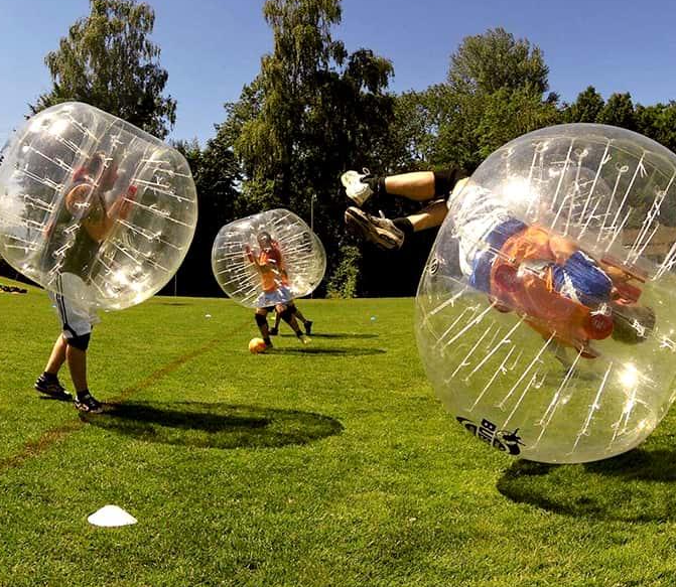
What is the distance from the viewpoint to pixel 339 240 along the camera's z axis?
1681 inches

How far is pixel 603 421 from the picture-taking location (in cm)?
407

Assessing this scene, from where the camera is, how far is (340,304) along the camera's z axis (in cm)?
2893

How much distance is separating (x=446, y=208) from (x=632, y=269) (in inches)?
77.7

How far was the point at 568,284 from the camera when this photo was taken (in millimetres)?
4052

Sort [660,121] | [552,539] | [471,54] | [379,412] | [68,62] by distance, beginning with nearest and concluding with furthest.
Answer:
1. [552,539]
2. [379,412]
3. [68,62]
4. [660,121]
5. [471,54]

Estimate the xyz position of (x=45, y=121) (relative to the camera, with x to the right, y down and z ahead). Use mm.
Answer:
(-2594, -1538, 6154)

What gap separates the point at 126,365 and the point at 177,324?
709 cm

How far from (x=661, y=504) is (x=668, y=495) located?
0.56 feet

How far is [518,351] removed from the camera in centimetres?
412

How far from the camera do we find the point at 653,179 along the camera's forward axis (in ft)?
13.7

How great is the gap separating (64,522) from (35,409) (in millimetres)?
3008

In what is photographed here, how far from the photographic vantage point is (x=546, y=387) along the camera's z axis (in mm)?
4099

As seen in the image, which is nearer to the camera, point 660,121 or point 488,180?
point 488,180

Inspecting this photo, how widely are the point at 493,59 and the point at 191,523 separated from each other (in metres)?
66.8

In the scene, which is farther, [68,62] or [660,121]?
[660,121]

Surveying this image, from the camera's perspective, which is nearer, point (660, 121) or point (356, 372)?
point (356, 372)

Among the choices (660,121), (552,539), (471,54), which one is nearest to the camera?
(552,539)

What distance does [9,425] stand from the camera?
626 cm

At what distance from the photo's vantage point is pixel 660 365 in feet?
13.3

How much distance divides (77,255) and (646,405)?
4.70m

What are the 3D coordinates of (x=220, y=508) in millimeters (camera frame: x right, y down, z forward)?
(-757, 1390, 4541)

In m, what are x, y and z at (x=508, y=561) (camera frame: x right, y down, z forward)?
(0.94, 1.47, 3.78)
